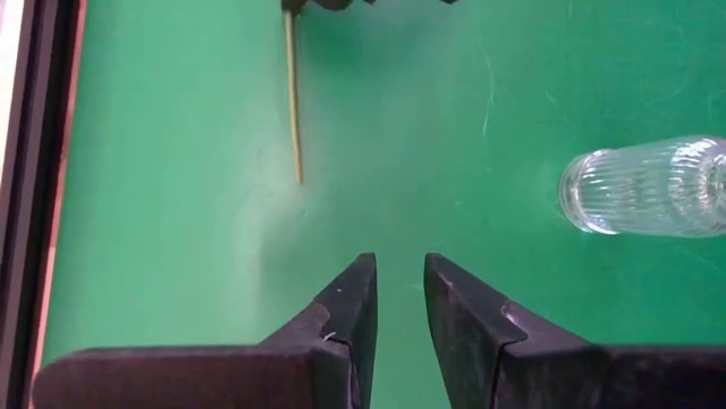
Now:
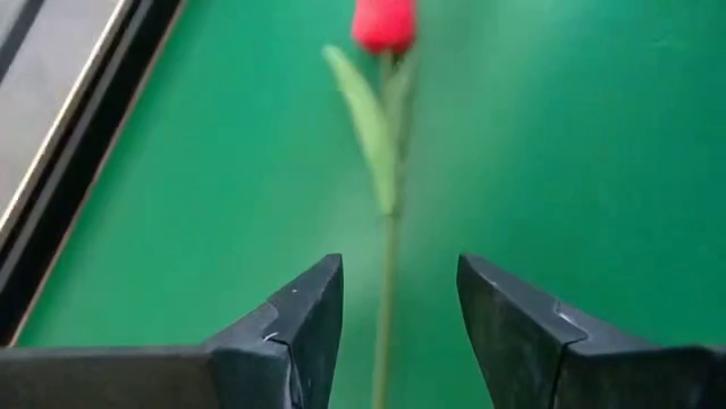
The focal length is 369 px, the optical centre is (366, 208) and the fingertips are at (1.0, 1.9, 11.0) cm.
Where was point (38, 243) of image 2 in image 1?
[35, 226]
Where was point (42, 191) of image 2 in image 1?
[26, 161]
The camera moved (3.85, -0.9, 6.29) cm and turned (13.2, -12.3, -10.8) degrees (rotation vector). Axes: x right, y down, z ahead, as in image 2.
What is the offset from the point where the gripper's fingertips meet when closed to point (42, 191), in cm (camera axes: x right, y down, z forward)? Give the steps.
In image 1: (26, 161)
Lens distortion: small
With the camera's turn undone = (26, 161) rotated by (-13.2, 12.3, 10.8) degrees = (159, 201)
Shift in x = 159 − 42 = 117 px
Pixels from centre = 159 − 366 = -207 px
Depth = (focal length × move right − pixels from centre × move ahead) / shift = (369 × 3.85 − (-207) × 6.29) / 117 = (1420.65 − (-1302.03)) / 117 = 2722.68 / 117 = 23.3 cm
Right of the camera ≈ -20.8 cm
Down from the camera ≈ -1.1 cm
From the fingertips = (right, down, depth) − fingertips = (-20.8, -1.1, 23.3) − (1.0, 1.9, 11.0) = (-21.8, -3.0, 12.3) cm
Is that point where the fingertips would close? no
